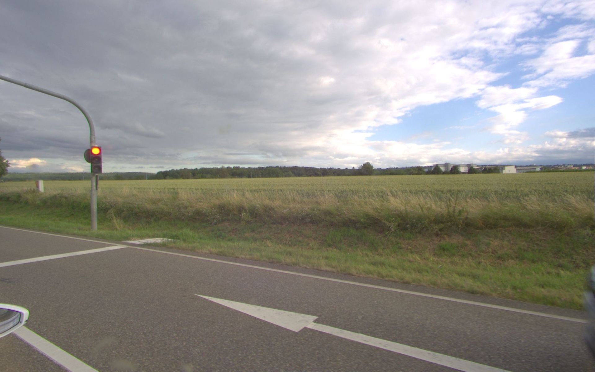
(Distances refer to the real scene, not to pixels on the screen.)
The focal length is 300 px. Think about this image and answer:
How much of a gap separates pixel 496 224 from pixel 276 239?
669cm

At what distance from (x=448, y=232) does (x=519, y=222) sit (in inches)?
69.9

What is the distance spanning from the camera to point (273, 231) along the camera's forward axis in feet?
37.1

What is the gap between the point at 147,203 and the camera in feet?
54.7

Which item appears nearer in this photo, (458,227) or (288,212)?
(458,227)

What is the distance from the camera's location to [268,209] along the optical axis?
40.8 feet

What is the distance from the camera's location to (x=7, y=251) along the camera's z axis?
7952 millimetres

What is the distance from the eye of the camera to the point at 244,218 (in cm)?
1245

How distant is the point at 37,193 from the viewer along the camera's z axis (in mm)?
26564

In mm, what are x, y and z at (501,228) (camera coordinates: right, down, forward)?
(5529, 962, 8242)

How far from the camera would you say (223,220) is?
43.4ft

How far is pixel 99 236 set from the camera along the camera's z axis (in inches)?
419

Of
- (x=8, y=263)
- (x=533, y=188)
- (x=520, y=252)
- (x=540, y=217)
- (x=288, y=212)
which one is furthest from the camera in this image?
(x=533, y=188)

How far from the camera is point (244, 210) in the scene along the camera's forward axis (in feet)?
42.2

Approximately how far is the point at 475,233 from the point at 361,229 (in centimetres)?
322

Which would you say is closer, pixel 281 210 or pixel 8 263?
pixel 8 263

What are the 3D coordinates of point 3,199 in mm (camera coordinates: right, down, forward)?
(-28880, 775, 29847)

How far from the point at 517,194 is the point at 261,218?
10947mm

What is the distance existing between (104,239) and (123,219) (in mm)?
7397

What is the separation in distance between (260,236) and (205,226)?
11.0 feet

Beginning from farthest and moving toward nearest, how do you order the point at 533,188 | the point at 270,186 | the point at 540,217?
the point at 270,186
the point at 533,188
the point at 540,217

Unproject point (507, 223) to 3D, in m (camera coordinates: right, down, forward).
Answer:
(5.77, 0.83, 8.37)
